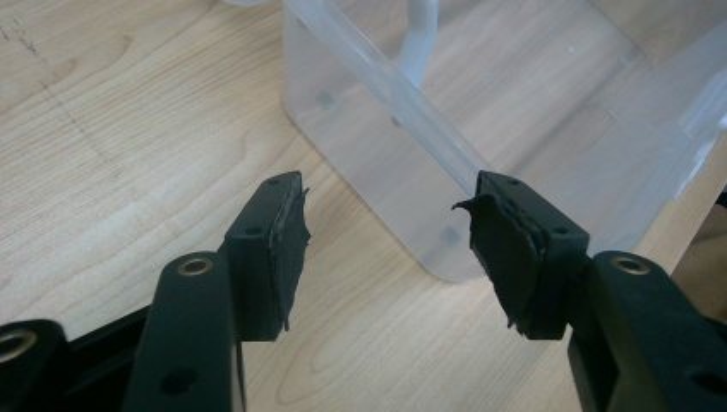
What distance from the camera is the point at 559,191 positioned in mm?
260

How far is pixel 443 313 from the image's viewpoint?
0.712 feet

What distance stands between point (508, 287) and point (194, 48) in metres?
0.239

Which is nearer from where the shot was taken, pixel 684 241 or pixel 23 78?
pixel 23 78

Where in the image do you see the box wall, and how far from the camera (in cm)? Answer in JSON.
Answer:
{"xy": [378, 155], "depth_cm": 19.6}

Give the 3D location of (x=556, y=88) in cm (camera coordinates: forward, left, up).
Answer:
(29.6, -15.6, 9.3)

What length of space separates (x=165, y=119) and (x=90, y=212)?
6.6 centimetres

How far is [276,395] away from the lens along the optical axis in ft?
0.604

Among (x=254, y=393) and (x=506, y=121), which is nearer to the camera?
(x=254, y=393)

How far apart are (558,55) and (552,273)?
297 millimetres

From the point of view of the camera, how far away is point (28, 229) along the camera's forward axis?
7.25 inches

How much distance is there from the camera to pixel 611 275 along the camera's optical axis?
0.222 ft

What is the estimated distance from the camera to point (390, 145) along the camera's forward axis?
0.607 feet

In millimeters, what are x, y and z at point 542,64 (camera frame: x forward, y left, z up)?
(301, -148, 115)

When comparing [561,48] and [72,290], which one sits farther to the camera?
[561,48]

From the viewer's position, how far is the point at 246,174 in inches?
8.59

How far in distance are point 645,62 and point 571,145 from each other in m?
0.138

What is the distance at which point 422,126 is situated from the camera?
0.447 ft
